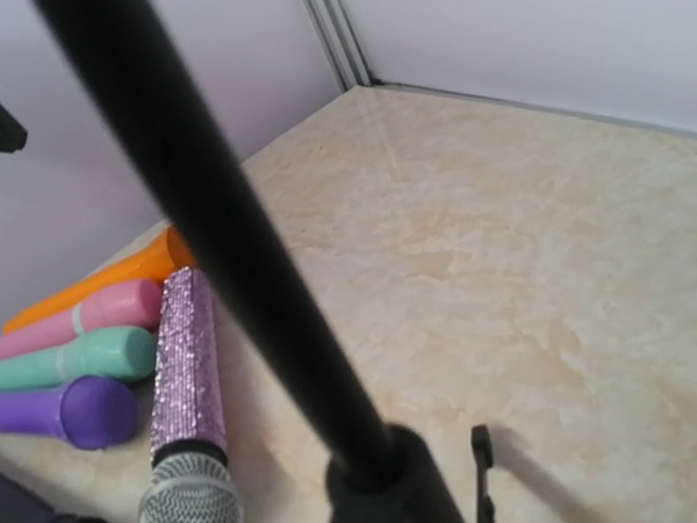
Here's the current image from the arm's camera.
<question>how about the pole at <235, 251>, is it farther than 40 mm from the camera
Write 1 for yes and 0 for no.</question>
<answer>1</answer>
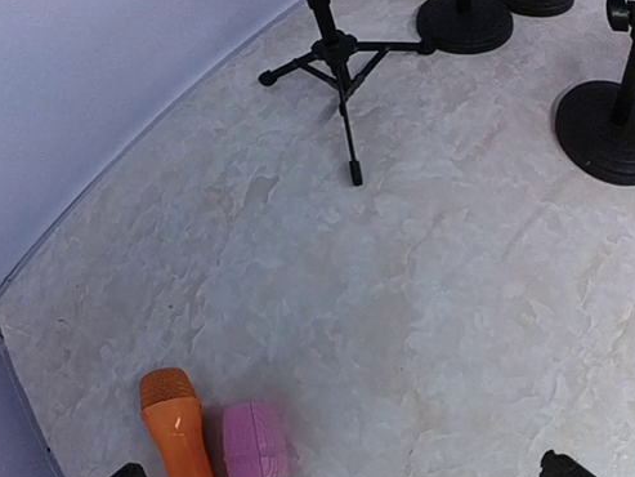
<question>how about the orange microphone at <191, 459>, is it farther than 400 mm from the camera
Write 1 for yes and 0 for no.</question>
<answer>0</answer>
